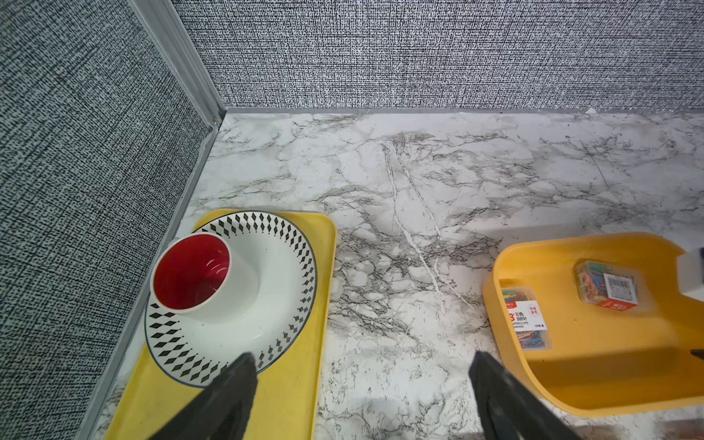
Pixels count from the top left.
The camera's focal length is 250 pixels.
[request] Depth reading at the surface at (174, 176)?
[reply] Maybe 0.444 m.
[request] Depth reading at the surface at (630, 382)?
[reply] Maybe 0.278 m.
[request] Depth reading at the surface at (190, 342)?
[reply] Maybe 0.286 m.
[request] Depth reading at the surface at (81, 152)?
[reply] Maybe 0.306 m.
